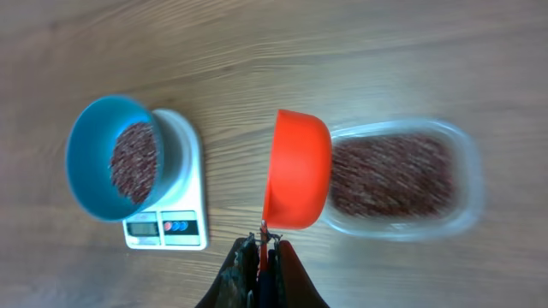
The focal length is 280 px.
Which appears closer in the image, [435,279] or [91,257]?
[435,279]

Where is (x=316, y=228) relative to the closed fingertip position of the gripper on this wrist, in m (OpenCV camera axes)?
(0.061, 0.067, 0.282)

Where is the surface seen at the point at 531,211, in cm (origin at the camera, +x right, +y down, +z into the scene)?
(28.4, 6.5, 30.1)

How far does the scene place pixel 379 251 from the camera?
1.145ft

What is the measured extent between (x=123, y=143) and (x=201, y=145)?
12.0 centimetres

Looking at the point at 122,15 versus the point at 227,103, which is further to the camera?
the point at 122,15

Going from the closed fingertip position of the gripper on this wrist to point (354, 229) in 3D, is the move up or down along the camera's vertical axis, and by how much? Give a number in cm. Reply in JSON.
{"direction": "down", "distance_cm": 6.5}

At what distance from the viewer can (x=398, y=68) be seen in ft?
1.147

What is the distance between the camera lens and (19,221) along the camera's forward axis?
0.576 metres

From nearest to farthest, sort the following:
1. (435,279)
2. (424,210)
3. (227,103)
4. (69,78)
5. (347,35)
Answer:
(424,210), (435,279), (347,35), (227,103), (69,78)

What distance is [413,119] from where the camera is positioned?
342mm

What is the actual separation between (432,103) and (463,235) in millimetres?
159

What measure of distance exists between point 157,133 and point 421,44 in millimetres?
344

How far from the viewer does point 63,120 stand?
545mm

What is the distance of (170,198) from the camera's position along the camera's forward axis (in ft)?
1.368

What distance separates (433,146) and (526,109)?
0.114m

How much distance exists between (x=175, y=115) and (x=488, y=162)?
0.419m

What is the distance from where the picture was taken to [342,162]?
13.34 inches

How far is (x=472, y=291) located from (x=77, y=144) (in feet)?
1.788

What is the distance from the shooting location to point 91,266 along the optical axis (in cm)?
50.6

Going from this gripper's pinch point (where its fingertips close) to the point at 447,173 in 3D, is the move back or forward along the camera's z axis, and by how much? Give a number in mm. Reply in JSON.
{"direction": "forward", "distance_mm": 201}

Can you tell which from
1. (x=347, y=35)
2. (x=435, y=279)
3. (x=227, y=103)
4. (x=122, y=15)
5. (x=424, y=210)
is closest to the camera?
(x=424, y=210)

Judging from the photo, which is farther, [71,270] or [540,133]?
[71,270]

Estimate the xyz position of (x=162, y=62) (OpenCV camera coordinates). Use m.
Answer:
(-0.186, -0.155, 0.471)

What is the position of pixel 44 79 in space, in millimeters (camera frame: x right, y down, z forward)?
(-471, -153, 569)

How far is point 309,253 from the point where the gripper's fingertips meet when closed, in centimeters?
30.5

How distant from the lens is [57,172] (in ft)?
1.786
